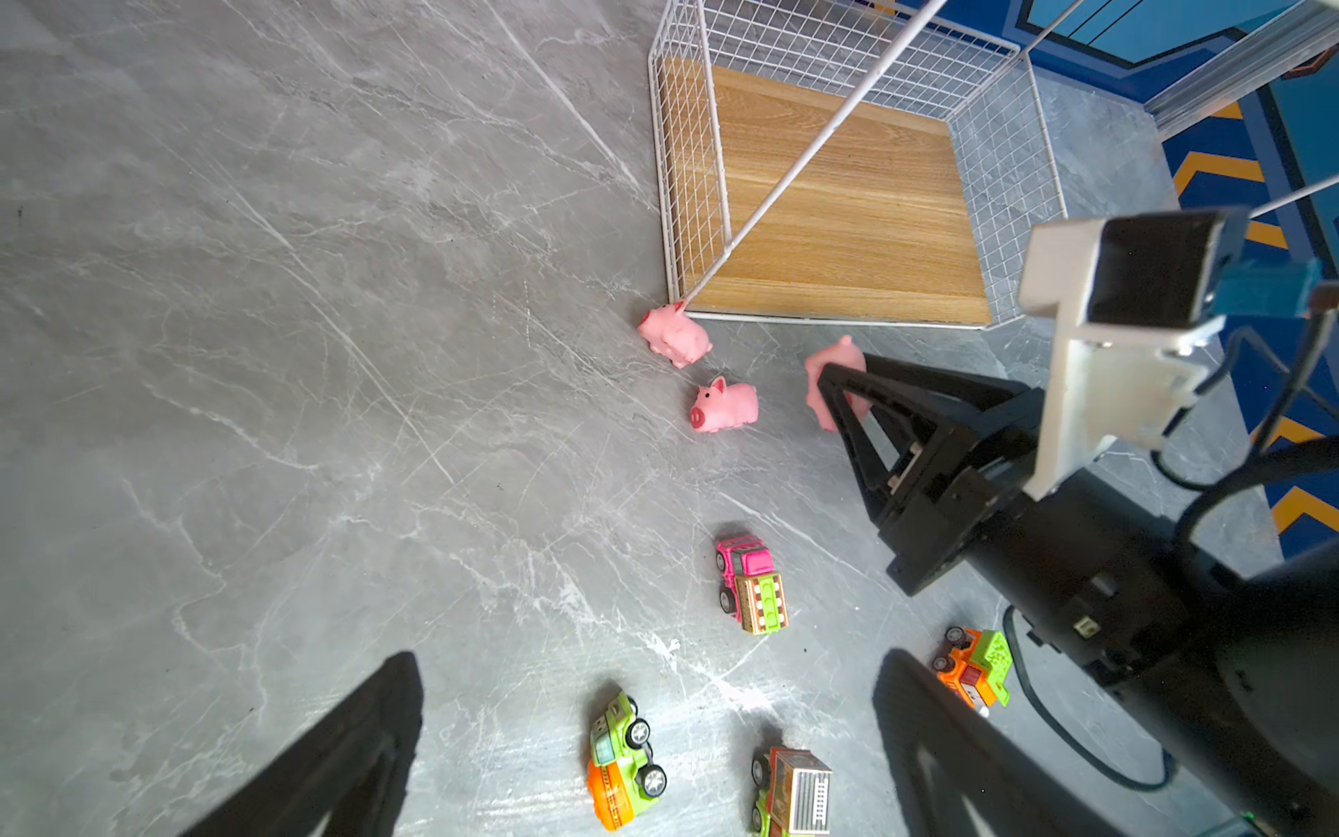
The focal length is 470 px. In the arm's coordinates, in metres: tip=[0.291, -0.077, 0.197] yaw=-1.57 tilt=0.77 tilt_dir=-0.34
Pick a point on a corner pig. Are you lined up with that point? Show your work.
Corner pig: pixel (676, 337)
Going straight down, the gripper lands at: (545, 589)
Gap right in the image ≈ 0.068 m
Gap up in the image ≈ 0.139 m
Image right, in the arm's axes = (cos(yaw), sin(yaw)) = (cos(-1.57), sin(-1.57)) = (0.001, -1.000)
Image up, in the arm's axes = (-sin(yaw), cos(yaw)) = (1.000, 0.001)
Move = gap right × image right + gap up × image up = 0.068 × (0.001, -1.000) + 0.139 × (1.000, 0.001) = (0.139, -0.068) m
New position = tip + move = (0.291, -0.077) + (0.139, -0.068) = (0.430, -0.145) m
Distance to move = √(0.139² + (-0.068)²) = 0.155 m
Lined up (within 0.02 m)? 0.155 ≥ 0.02, so no
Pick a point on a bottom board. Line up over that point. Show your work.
Bottom board: pixel (833, 217)
Going straight down, the gripper lands at: (545, 589)
Gap right in the image ≈ 0.209 m
Gap up in the image ≈ 0.257 m
Image right, in the arm's axes = (cos(yaw), sin(yaw)) = (cos(-1.57), sin(-1.57)) = (0.001, -1.000)
Image up, in the arm's axes = (-sin(yaw), cos(yaw)) = (1.000, 0.001)
Move = gap right × image right + gap up × image up = 0.209 × (0.001, -1.000) + 0.257 × (1.000, 0.001) = (0.257, -0.209) m
New position = tip + move = (0.291, -0.077) + (0.257, -0.209) = (0.548, -0.286) m
Distance to move = √(0.257² + (-0.209)²) = 0.331 m
Lined up before the move (within 0.02 m)? 0.331 ≥ 0.02, so no
